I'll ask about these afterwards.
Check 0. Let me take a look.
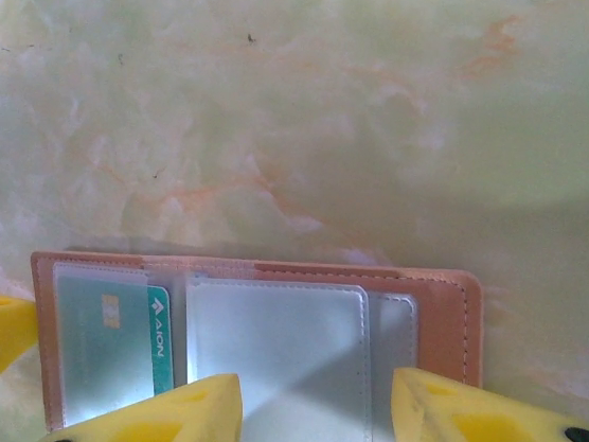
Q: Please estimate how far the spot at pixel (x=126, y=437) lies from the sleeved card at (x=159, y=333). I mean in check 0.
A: 2.4 inches
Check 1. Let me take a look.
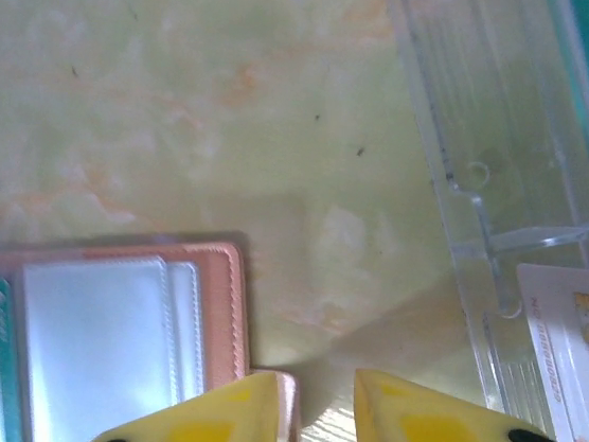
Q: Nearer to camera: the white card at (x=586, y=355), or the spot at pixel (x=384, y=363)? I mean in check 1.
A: the white card at (x=586, y=355)
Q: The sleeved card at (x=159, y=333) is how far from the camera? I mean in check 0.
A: 5.1 inches
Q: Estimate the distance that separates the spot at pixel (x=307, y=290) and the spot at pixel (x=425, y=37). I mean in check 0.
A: 2.7 inches
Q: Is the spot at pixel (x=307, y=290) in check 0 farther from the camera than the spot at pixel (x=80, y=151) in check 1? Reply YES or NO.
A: NO
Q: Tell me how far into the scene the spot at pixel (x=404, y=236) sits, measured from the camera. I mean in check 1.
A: 4.7 inches
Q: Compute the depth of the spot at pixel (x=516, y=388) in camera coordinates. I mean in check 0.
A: 3.6 inches
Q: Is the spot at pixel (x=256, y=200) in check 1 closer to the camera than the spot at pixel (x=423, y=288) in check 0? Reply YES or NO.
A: NO
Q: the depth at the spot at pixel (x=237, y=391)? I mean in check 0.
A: 3.5 inches
